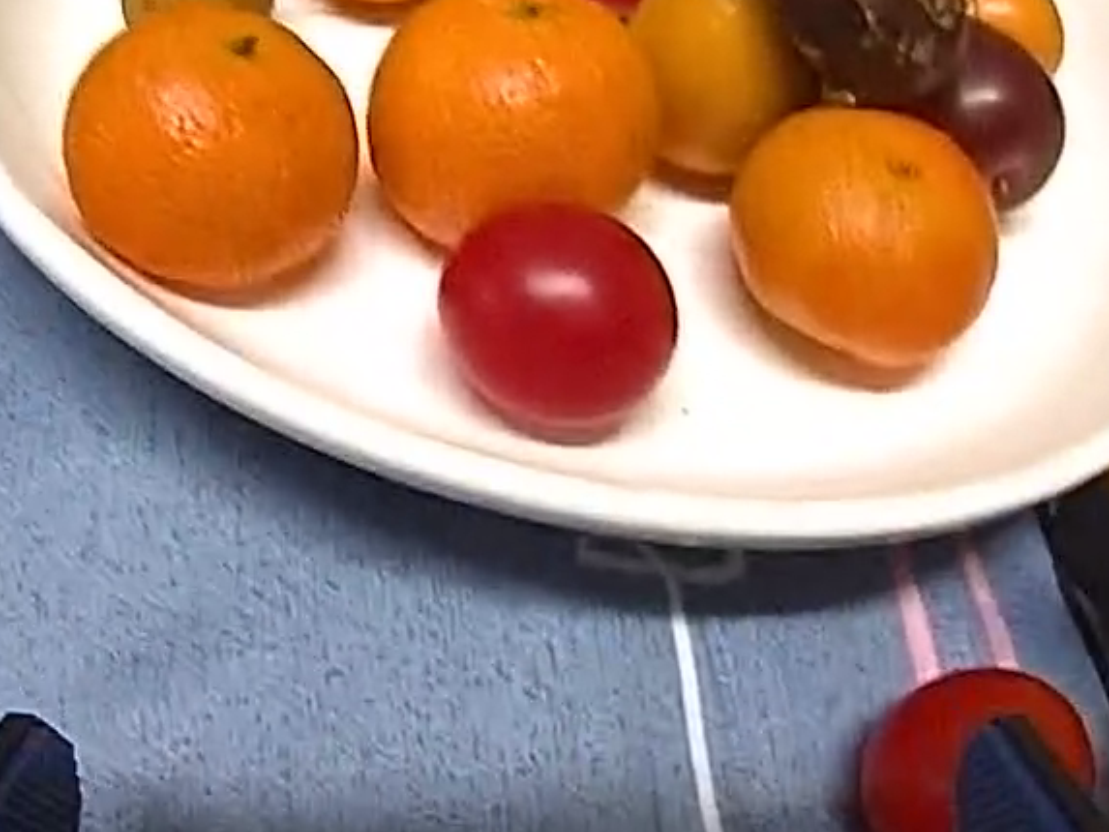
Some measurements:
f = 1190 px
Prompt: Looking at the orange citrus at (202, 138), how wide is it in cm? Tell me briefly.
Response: About 4.2 centimeters, judging by the image.

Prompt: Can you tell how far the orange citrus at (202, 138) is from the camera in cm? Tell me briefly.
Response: Approximately 15.3 centimeters.

